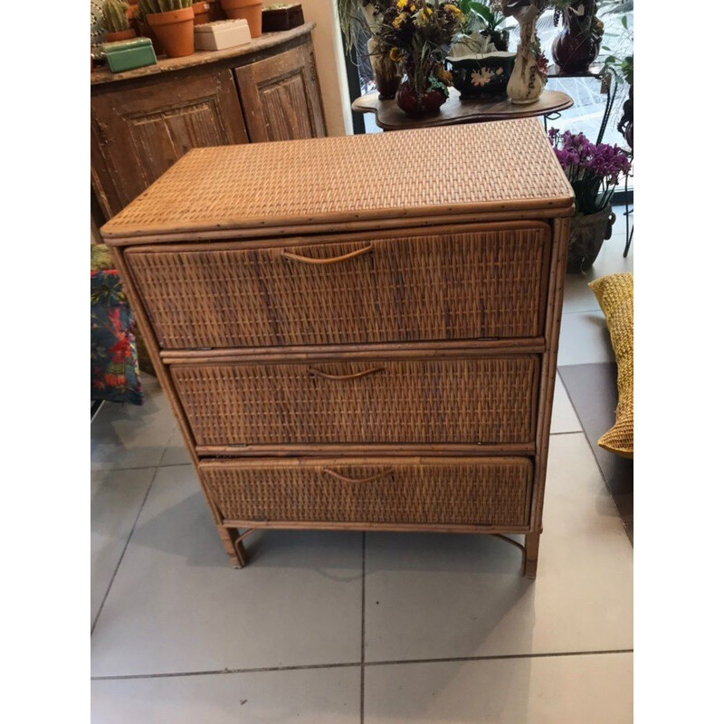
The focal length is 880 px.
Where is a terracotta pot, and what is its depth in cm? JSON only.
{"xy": [587, 239], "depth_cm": 251.3}
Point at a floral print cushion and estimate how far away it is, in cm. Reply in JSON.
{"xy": [112, 341], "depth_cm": 199.3}
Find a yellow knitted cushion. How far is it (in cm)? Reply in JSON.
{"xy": [623, 350], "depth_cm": 210.4}
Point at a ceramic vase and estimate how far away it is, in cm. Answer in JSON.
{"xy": [526, 64], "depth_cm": 214.9}
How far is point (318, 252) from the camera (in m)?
1.43
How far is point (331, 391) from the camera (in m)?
1.56
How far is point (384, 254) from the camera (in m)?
1.42
